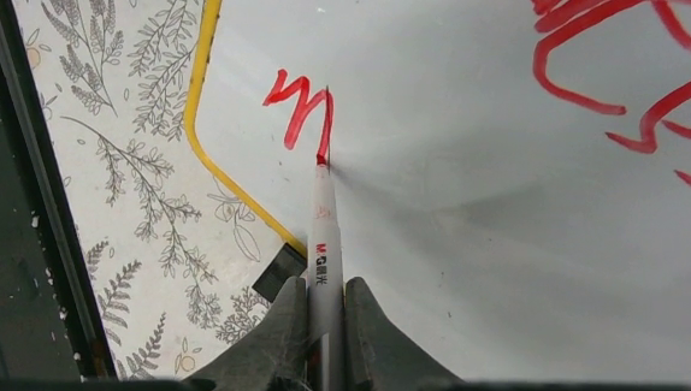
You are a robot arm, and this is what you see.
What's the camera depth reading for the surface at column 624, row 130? Somewhere near 4.9 inches.
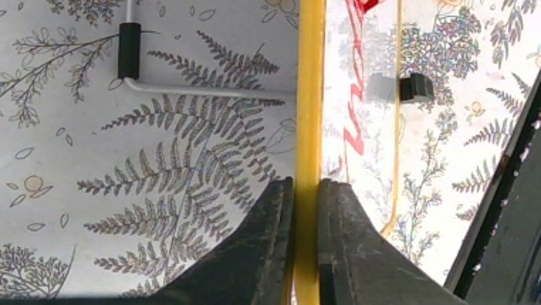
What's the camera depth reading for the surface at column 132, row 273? Somewhere near 11.9 inches.
